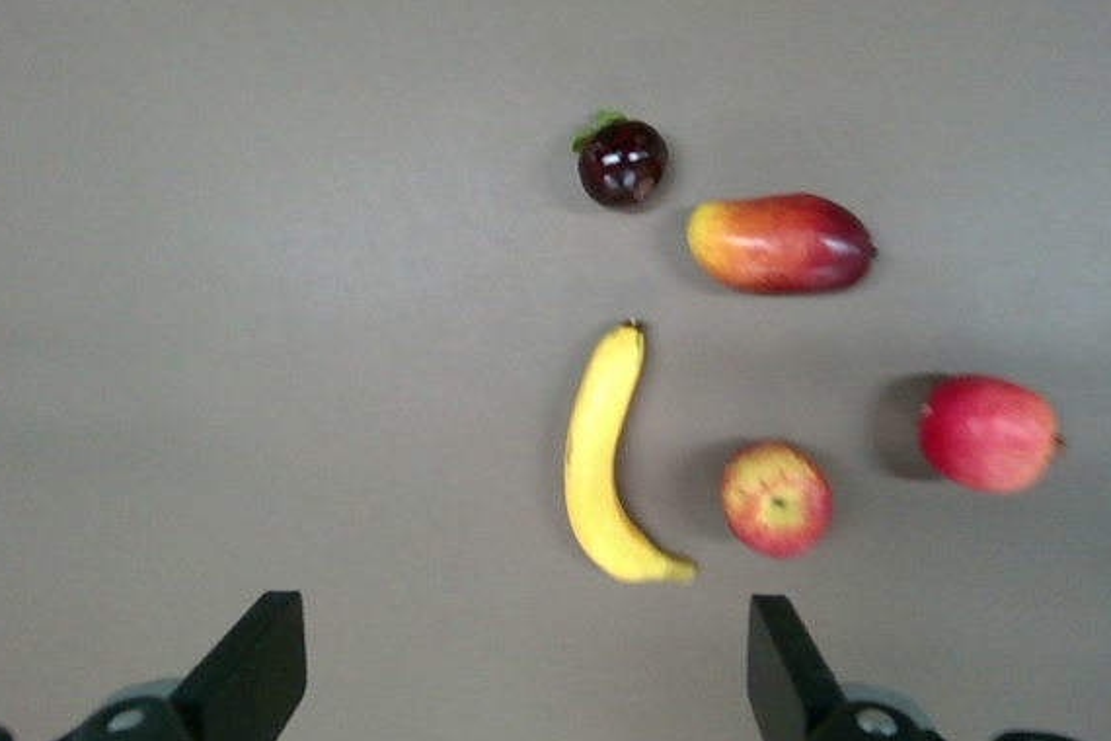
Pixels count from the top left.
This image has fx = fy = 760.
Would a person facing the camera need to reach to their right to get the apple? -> no
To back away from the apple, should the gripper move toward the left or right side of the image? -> left
